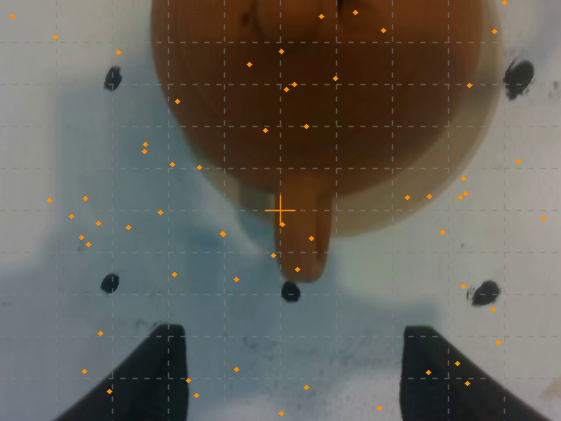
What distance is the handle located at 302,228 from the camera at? about 5.7in
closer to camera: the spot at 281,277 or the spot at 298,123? the spot at 298,123
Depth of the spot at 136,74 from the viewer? about 8.1in
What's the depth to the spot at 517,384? about 7.5in
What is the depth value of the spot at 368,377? about 7.9in
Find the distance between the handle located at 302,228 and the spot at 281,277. about 2.5in
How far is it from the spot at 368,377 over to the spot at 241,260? about 2.6in
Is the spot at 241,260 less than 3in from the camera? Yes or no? no
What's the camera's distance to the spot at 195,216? about 8.2in
